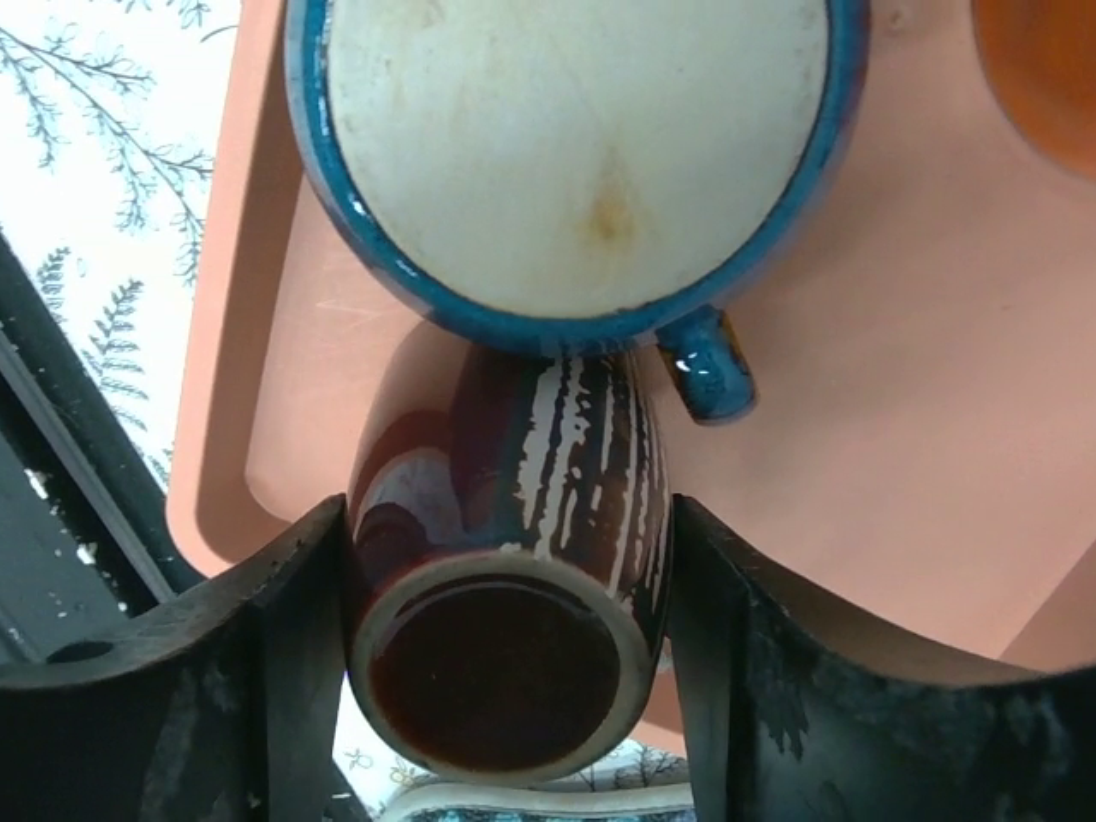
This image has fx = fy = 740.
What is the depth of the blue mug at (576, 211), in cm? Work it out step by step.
True size ≈ 6.5 cm
Endpoints: (327, 211), (804, 211)
Size in the image = 804 - 327 = 477 px
Distance = focal length · true size / size in the image = 740 · 6.5 / 477 = 10.1 cm
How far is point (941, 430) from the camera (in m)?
0.175
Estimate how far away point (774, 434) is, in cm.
17.9
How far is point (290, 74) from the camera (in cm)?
10.0
